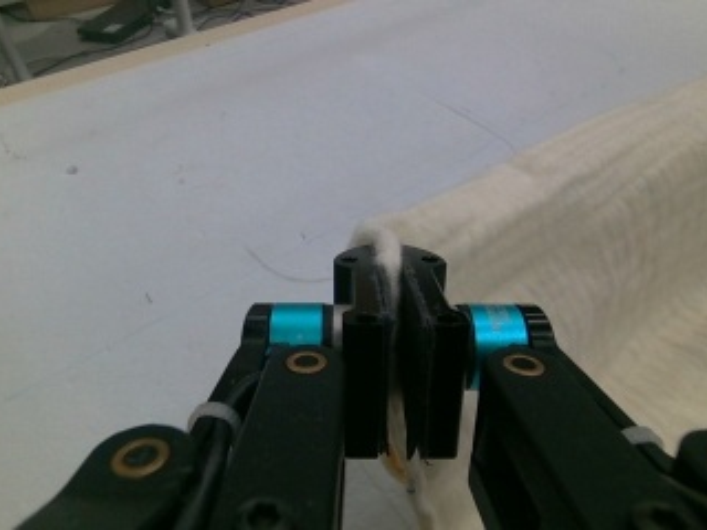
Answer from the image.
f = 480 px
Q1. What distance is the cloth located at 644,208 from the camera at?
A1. 16cm.

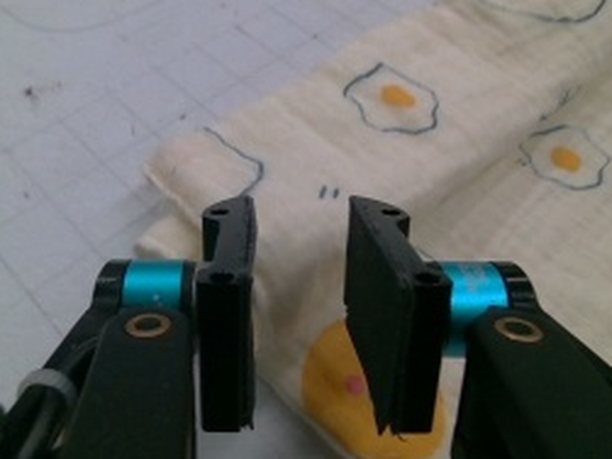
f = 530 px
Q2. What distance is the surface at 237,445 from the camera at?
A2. 12cm.

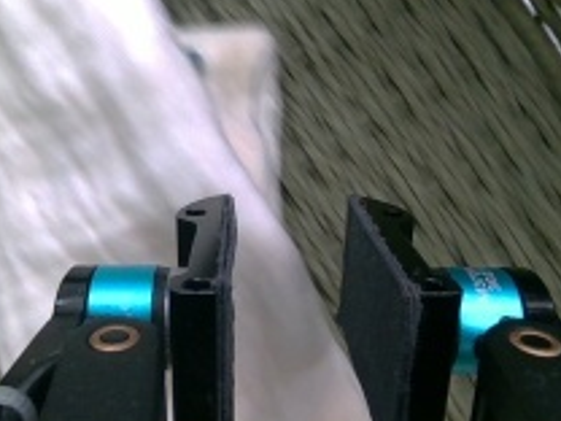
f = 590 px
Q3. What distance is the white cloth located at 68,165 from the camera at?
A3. 16cm.

